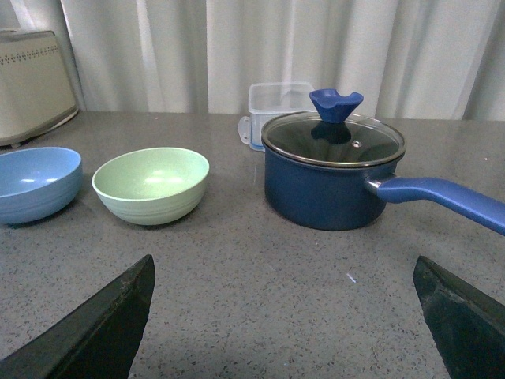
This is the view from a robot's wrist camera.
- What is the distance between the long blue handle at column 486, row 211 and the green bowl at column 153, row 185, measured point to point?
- 37.1 cm
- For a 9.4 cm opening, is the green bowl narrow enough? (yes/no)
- no
